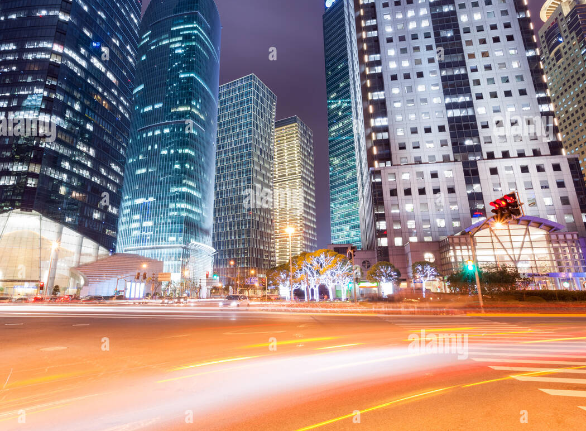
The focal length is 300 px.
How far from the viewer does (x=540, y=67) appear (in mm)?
81681

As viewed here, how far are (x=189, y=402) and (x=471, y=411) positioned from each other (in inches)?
207

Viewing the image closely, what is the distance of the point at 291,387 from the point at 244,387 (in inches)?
43.4

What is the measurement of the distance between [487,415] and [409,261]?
67.3 meters

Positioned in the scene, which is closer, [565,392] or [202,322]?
[565,392]

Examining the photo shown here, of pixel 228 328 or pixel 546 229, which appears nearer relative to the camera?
pixel 228 328

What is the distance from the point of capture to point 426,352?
36.4ft

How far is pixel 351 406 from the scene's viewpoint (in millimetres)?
5617

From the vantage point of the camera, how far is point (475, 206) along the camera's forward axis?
238 feet

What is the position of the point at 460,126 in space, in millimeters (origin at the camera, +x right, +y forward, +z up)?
(42439, 79632, 22474)

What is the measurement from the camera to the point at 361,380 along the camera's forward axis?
7500 millimetres

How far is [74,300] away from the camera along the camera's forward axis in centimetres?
5205

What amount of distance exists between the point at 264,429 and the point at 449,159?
8413cm

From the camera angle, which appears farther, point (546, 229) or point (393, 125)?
point (393, 125)

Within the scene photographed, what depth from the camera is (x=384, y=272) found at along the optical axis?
6188cm

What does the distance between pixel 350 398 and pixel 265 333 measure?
10.5 metres

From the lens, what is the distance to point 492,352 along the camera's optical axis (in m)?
10.9

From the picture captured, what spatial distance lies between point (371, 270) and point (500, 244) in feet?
80.3

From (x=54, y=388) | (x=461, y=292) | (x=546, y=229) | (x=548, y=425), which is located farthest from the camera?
(x=546, y=229)

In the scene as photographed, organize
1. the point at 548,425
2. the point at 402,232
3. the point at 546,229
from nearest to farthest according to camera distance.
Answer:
1. the point at 548,425
2. the point at 546,229
3. the point at 402,232

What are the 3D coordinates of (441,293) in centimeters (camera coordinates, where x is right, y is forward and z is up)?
(2343, 4836, -1267)

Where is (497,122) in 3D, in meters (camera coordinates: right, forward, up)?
(51.26, 79.20, 23.13)

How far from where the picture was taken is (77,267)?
239ft
